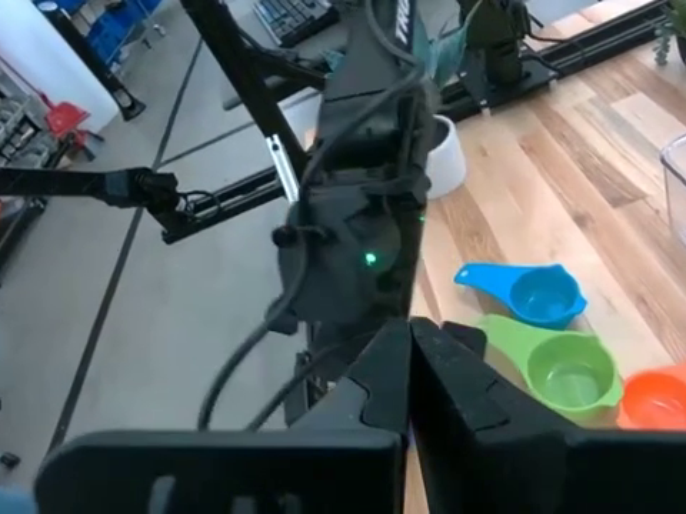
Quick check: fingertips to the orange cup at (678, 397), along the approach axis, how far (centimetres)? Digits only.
20.3
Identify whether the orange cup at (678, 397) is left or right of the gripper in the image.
right
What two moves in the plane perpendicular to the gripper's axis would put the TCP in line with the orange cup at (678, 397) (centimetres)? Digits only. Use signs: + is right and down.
[23.6, 17.3]
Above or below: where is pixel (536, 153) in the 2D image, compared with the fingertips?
above
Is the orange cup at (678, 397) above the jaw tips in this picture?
no
